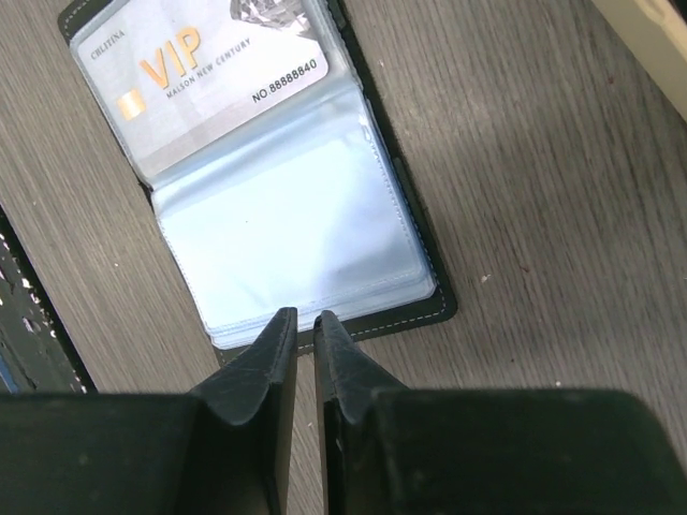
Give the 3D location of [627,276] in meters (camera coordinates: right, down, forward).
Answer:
(0.085, 0.006, 0.144)

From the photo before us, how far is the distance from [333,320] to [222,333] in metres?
0.077

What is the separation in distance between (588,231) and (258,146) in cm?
10.8

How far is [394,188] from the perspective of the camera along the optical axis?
15.1 cm

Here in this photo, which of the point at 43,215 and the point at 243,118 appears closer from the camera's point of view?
the point at 243,118

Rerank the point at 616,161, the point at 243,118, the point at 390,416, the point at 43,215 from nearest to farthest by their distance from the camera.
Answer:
1. the point at 390,416
2. the point at 616,161
3. the point at 243,118
4. the point at 43,215

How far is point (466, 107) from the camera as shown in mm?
143

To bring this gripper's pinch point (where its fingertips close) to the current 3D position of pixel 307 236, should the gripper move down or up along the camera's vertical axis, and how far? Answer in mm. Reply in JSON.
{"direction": "up", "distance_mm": 27}

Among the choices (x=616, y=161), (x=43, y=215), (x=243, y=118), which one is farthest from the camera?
(x=43, y=215)

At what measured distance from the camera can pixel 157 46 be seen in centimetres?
15.7

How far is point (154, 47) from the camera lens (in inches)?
6.22

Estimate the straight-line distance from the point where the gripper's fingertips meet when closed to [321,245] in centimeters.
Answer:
2.8

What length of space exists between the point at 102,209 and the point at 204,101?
0.081m

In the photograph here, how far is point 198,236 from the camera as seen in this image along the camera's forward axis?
175 mm

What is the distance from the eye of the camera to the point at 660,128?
13.0cm

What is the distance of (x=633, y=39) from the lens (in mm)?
110

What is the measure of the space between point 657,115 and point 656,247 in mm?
37

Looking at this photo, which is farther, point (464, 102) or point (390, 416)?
point (464, 102)

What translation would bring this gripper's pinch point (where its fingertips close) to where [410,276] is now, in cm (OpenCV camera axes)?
(3.6, -1.3, 1.1)

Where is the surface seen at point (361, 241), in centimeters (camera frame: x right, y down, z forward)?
(0.6, -0.5, 15.9)

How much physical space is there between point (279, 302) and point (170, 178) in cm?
6.3

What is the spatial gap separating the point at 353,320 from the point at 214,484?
126 millimetres

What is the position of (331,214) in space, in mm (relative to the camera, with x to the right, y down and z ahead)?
(-4, -15, 158)

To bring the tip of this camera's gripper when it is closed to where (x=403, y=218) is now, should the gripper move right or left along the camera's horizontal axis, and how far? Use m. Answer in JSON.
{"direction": "right", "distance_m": 0.032}

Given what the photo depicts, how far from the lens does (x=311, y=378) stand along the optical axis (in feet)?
0.640

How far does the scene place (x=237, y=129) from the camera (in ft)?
0.520

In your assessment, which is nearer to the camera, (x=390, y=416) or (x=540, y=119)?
(x=390, y=416)
